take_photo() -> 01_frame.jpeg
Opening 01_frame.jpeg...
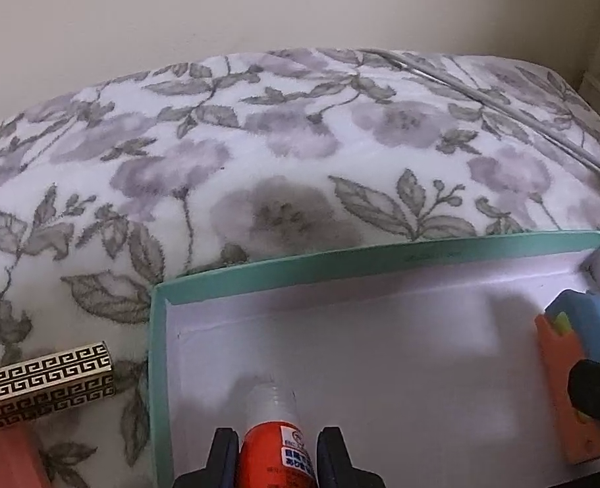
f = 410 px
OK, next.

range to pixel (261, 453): 0.10 m
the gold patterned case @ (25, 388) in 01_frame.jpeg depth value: 0.12 m
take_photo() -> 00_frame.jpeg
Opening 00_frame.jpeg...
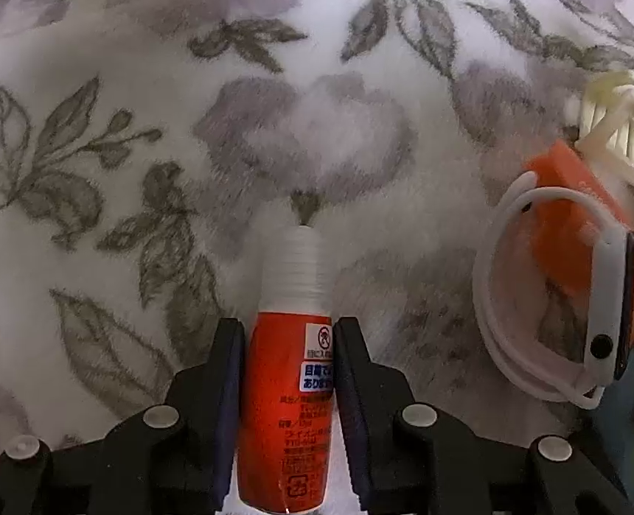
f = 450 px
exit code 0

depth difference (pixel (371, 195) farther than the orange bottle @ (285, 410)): 0.03 m
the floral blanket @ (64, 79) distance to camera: 0.14 m
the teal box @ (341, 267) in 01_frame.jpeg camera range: 0.16 m
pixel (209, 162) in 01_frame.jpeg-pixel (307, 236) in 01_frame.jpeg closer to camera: pixel (307, 236) in 01_frame.jpeg
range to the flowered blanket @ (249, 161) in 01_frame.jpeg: 0.24 m
